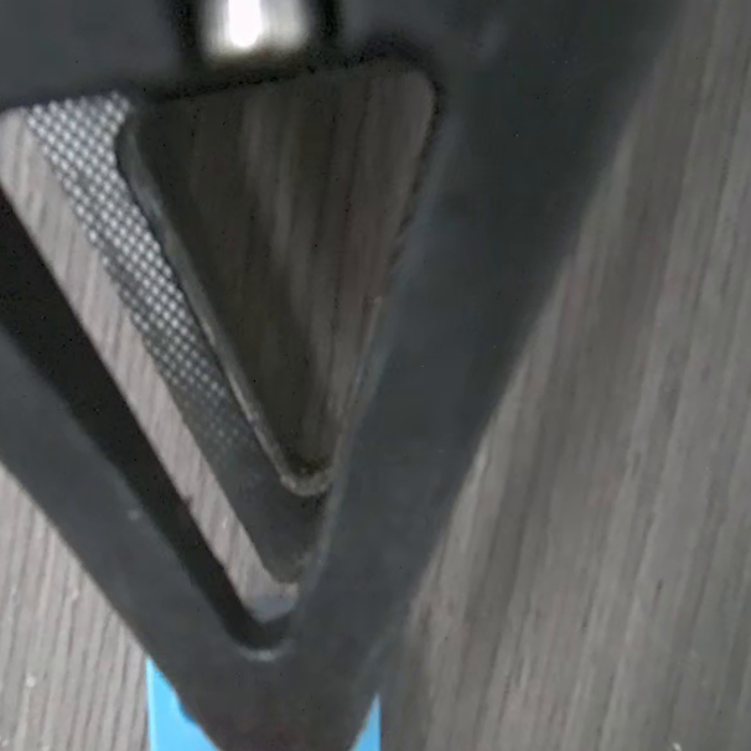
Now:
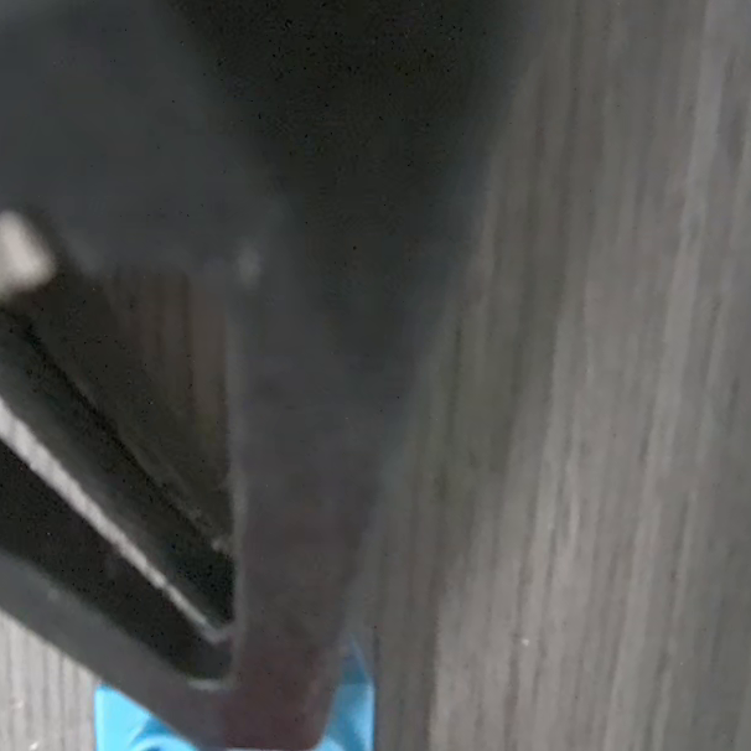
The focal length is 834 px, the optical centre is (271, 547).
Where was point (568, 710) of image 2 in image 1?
out of view
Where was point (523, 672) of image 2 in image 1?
out of view
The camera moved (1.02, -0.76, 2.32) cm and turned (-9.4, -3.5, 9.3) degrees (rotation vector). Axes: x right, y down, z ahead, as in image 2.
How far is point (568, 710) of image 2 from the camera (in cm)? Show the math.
Match in image 1: out of view, so can't triangulate
Depth ~ 11.5 cm
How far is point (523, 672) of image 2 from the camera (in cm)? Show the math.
Match in image 1: out of view, so can't triangulate
Depth ~ 11.4 cm
